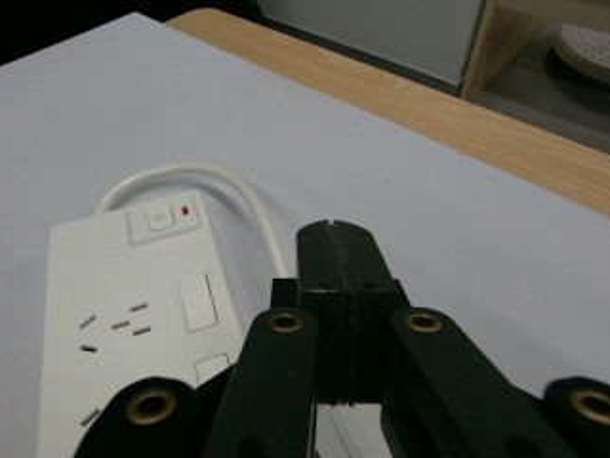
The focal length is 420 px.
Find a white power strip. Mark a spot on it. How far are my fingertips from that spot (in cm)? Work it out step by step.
Where the fingertips would meet: pixel (327, 252), depth ~ 11.2 cm
White power strip: pixel (142, 321), depth ~ 18.6 cm
Forward = object depth - fingertip depth = 18.6 - 11.2 = 7.4 cm
Right of the fingertips ~ -7.8 cm
Down from the fingertips ~ 3.5 cm
Distance = sqrt(forward**2 + right**2 + down**2) = sqrt(7.4**2 + (-7.8)**2 + 3.5**2) = 11.3 cm
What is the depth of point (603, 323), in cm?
20.5
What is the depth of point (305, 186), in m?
0.278
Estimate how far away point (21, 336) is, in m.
0.210
